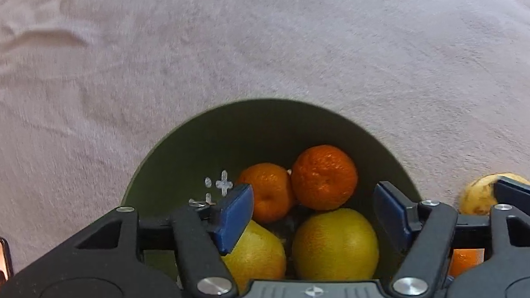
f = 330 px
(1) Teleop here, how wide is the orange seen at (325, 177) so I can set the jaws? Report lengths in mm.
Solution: 46 mm
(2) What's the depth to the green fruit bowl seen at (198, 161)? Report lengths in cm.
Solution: 22.3 cm
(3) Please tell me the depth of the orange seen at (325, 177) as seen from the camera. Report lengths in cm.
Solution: 22.1 cm
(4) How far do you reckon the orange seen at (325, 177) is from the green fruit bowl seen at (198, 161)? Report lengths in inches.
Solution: 3.5 in
